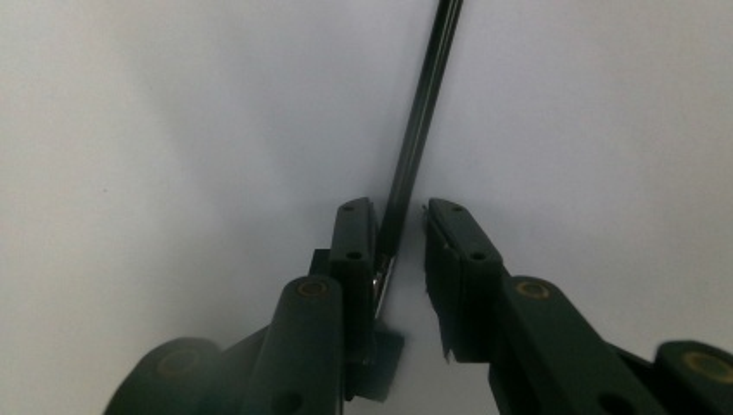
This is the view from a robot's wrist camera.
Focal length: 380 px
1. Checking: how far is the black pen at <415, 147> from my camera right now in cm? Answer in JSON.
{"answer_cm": 10.2}
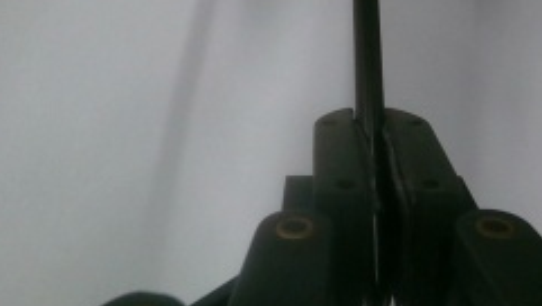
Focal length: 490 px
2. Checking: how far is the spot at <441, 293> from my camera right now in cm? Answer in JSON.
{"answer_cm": 7.7}
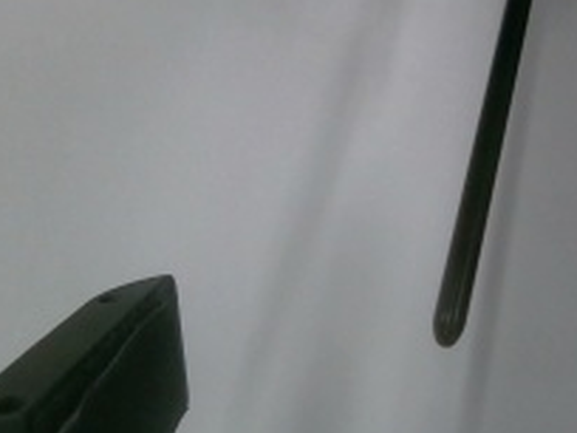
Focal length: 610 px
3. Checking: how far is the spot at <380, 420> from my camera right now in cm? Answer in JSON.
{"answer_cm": 16.7}
